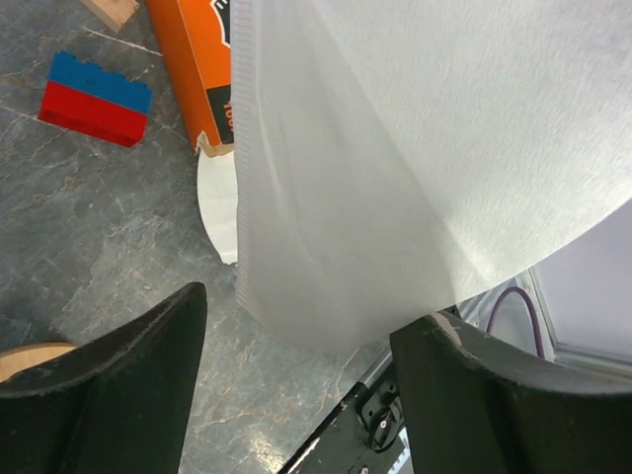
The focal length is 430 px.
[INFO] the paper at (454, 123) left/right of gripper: right
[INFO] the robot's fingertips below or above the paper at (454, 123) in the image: below
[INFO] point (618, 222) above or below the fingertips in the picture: above
